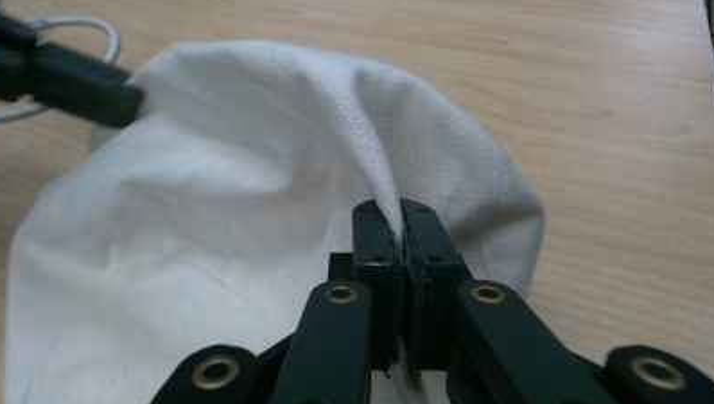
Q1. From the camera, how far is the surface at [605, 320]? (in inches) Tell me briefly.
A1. About 6.6in.

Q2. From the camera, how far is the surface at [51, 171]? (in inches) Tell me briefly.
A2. About 9.6in.

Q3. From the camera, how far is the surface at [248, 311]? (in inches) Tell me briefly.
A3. About 6.6in.

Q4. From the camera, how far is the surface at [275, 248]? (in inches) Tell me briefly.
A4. About 6.6in.

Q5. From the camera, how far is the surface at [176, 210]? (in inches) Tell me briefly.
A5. About 6.8in.

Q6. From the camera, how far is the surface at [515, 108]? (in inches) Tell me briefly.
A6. About 9.9in.

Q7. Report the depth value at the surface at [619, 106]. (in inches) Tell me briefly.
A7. Roughly 9.8in from the viewpoint.

